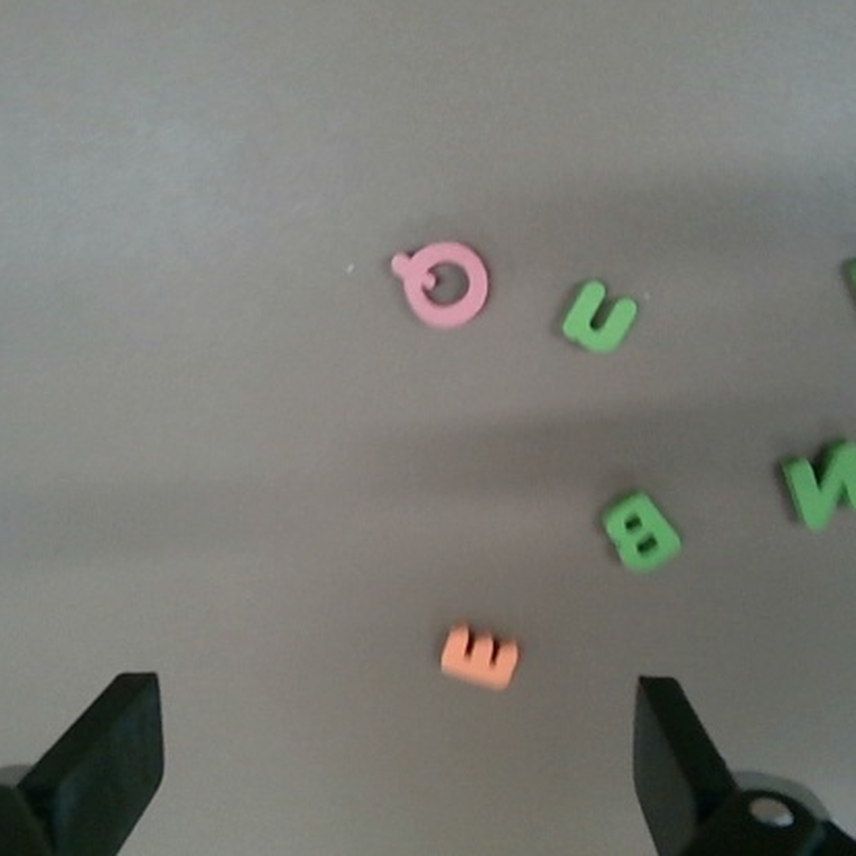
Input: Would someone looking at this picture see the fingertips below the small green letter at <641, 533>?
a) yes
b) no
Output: a)
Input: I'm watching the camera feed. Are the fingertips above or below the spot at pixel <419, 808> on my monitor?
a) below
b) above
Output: b)
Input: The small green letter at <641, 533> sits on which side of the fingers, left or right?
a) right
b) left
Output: a)
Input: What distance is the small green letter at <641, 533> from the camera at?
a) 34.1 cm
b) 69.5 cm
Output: a)
